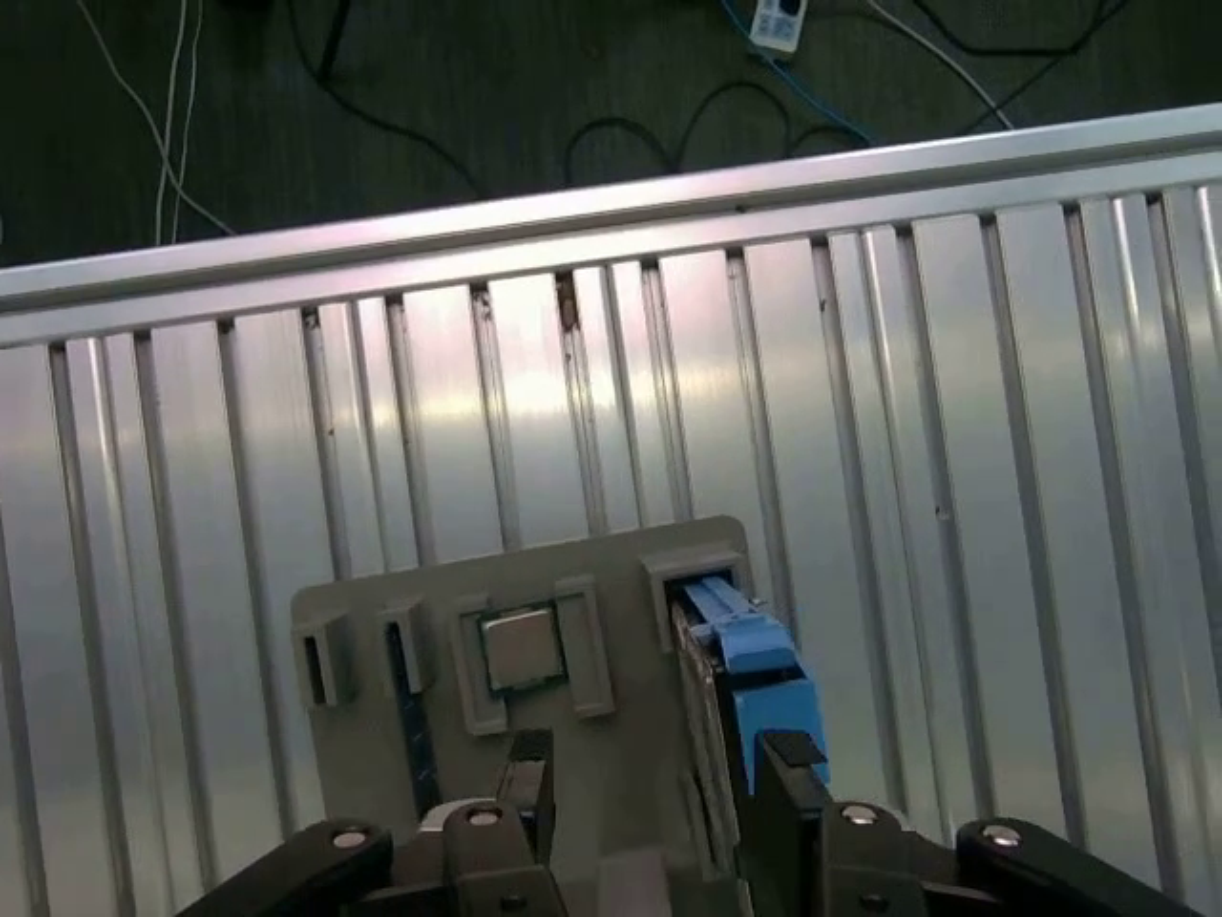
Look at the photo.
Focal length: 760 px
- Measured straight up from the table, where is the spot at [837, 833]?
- It's 24.0 centimeters up.
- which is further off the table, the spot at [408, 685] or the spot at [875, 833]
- It's the spot at [875, 833].
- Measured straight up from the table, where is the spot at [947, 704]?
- Its height is 0.0 centimeters.
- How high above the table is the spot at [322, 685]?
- Its height is 2.5 centimeters.
